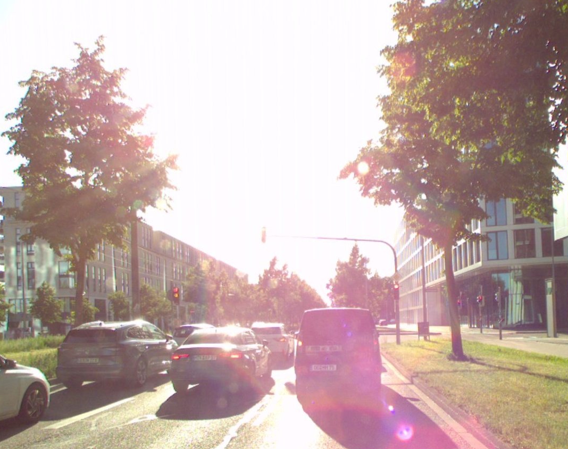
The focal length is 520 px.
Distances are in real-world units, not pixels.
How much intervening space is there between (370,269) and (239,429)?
66.3 meters

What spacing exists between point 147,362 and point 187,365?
2712mm

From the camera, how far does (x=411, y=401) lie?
891 cm

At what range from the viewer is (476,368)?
12737 millimetres

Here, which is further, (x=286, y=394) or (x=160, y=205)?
(x=160, y=205)

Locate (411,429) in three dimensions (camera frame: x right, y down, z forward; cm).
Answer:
(175, 275, 657)

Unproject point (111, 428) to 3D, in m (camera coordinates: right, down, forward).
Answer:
(-2.53, 2.97, 7.52)

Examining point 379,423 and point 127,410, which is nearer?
point 379,423

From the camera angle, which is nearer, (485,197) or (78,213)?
(485,197)

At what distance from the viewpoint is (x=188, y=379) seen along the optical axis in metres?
10.5

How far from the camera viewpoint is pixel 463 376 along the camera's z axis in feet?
36.4

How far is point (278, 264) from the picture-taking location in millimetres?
73488

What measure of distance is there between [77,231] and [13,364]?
8.64 metres

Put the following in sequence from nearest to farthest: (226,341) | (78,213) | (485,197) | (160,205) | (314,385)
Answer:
(314,385) < (226,341) < (485,197) < (78,213) < (160,205)

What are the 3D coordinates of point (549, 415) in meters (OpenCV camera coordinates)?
(3.64, 2.54, 6.41)

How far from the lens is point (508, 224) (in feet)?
166

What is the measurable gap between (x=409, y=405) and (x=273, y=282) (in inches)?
2485

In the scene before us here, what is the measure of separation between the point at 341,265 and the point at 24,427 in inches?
2528

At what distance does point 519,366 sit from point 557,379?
2.97m

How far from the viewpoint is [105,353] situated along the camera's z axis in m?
11.9

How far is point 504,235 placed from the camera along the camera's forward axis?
50856 mm

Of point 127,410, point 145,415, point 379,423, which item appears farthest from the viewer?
point 127,410

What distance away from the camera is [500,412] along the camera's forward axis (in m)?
6.76
